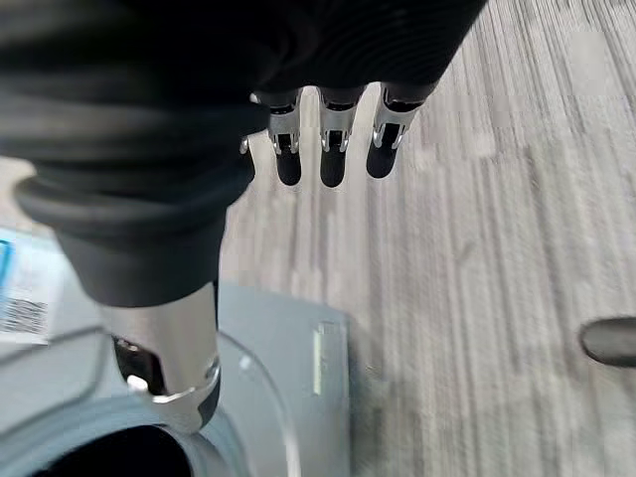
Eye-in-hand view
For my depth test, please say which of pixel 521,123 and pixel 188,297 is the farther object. pixel 521,123
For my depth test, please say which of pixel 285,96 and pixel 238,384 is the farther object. pixel 238,384
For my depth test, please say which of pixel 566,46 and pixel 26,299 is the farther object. pixel 566,46
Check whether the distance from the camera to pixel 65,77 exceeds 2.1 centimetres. yes
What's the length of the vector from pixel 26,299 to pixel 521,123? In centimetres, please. 75.6 centimetres
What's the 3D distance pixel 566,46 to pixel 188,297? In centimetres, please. 82.1 centimetres
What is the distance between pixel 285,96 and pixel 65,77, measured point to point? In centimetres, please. 9.3 centimetres
